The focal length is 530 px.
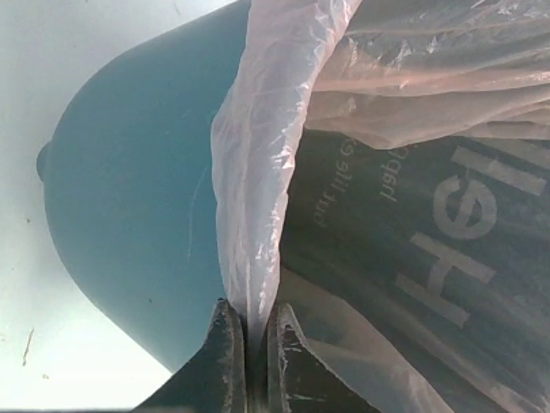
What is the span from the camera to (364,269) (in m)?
0.324

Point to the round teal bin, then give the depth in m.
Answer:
(140, 232), 0.209 m

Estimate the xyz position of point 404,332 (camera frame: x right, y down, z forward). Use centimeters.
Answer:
(7.3, 7.2, 30.0)

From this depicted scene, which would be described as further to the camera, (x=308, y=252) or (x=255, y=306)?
(x=308, y=252)

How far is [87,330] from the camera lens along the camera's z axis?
37.8 cm

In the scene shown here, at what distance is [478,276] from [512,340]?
3.8cm

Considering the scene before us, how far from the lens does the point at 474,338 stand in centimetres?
28.7

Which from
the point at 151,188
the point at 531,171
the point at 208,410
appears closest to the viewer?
the point at 208,410

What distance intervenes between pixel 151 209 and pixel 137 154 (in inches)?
1.05

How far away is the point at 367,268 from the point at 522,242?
0.087m

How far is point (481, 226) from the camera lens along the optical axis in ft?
0.975

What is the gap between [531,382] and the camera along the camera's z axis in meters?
0.266

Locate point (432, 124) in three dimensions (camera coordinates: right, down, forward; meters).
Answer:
(0.082, -0.043, 0.284)

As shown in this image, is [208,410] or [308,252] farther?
[308,252]

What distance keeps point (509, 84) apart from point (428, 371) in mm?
150

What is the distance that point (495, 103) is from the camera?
0.265 metres

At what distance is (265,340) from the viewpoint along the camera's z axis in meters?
0.112

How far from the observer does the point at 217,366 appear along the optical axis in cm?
9.7

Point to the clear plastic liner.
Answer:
[425,29]
